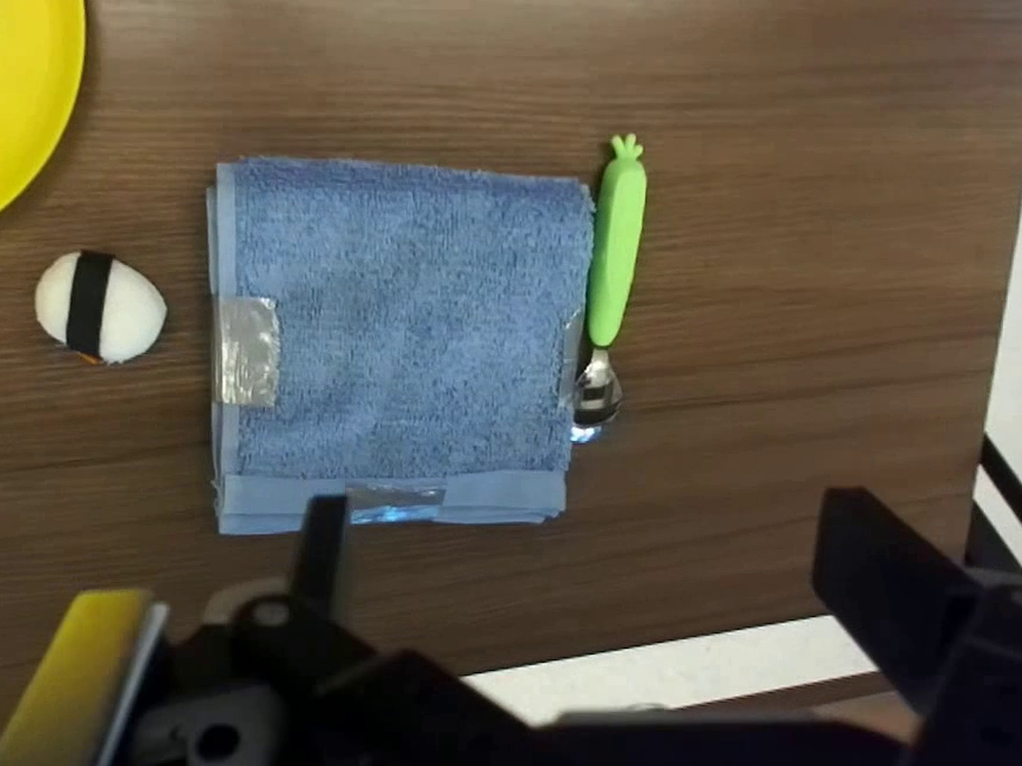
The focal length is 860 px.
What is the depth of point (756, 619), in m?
0.504
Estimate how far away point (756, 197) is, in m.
0.424
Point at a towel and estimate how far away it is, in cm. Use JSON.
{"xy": [415, 265], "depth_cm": 37.2}
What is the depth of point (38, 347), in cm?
37.7
